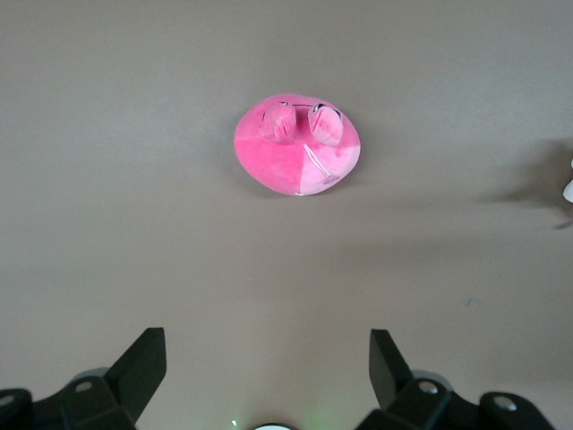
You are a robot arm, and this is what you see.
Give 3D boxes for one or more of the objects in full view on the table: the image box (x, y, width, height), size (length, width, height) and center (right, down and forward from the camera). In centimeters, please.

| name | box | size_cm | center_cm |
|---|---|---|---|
| pink plush toy | [235, 94, 125, 101] | [16.6, 13.7, 18.3] | [1.2, -9.9, 51.2] |

